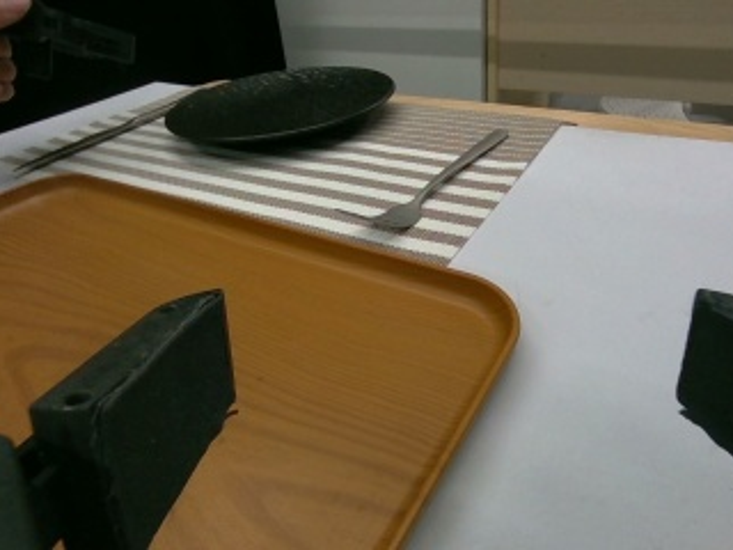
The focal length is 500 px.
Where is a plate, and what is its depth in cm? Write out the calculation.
Pixel: (276, 106)
Edge pixels: (166, 122), (392, 88)
Apparent span = sqrt((392 - 166)**2 + (122 - 88)**2) = 229 px
True span ~ 20.0 cm
Depth = focal length * true span / apparent span = 500 * 20.0 / 229 = 43.7 cm
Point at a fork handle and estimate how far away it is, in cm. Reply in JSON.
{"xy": [500, 134], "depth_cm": 39.2}
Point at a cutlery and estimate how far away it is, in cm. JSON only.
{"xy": [397, 218], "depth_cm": 30.0}
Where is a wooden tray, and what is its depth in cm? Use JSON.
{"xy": [374, 335], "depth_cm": 21.6}
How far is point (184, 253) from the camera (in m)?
0.284
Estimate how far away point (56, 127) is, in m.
0.520
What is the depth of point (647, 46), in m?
1.237
